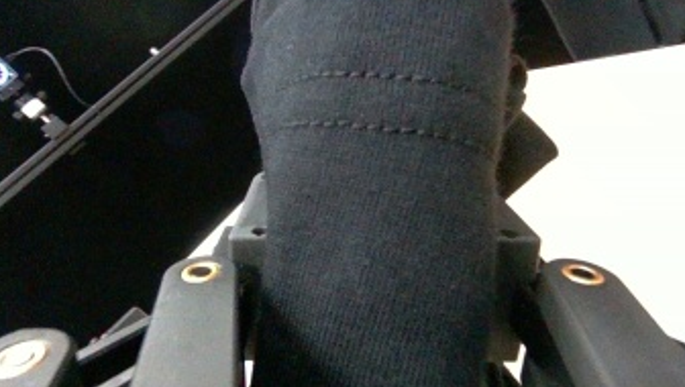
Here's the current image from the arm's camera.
1. Which of these two is further from the camera: the surface at [321, 367], the surface at [677, 190]?
the surface at [677, 190]
2. Which is more close to camera, the surface at [429, 123] or the surface at [584, 206]?
the surface at [429, 123]
3. Please compute the straight-line distance between the surface at [429, 123] and the surface at [347, 235]. In mm, please. A rough figure will do.
21 mm
4. Which of these is closer to the viewer: the surface at [553, 190] or the surface at [129, 198]?
the surface at [553, 190]
5. Quick one: depth of the surface at [347, 235]? In mm, please. A rough figure will do.
66 mm
6. Tell me how far it is between the surface at [129, 198] and the surface at [677, 190]. In mm, please. A rough figure will do.
1143 mm
